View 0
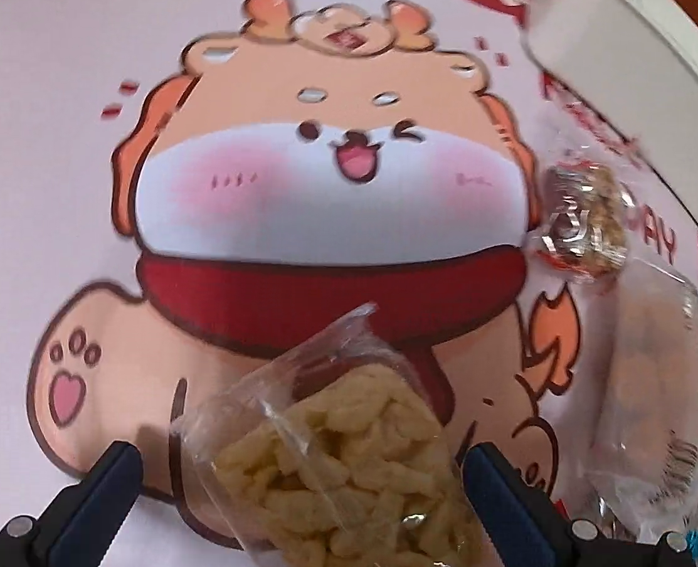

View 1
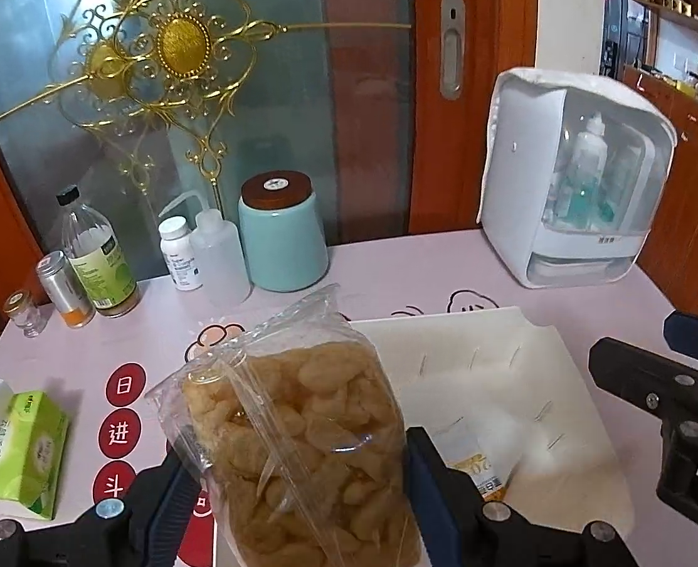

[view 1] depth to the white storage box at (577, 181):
430 mm.
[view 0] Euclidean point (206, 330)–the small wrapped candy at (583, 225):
149 mm.
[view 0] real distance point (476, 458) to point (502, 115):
158 mm.
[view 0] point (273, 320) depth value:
122 mm.
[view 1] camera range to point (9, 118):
341 mm.
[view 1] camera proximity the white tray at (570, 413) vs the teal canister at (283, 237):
The white tray.
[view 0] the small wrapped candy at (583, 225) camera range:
136 mm.
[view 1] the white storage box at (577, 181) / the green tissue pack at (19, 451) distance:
710 mm.
